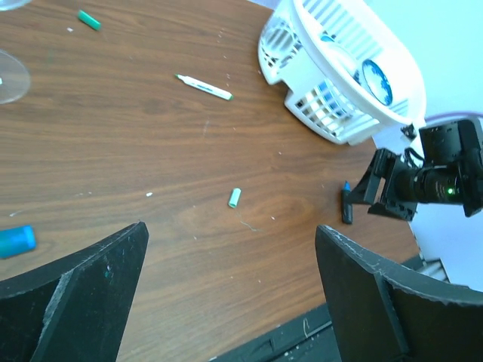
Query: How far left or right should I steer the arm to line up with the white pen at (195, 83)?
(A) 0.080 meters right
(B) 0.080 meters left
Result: B
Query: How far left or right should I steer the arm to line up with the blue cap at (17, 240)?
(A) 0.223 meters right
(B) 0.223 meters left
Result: B
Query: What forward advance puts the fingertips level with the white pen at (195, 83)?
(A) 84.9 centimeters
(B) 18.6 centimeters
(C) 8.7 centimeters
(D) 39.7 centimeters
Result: D
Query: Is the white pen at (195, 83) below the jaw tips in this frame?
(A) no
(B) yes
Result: A
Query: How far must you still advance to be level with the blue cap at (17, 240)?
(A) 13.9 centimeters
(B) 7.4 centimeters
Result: B
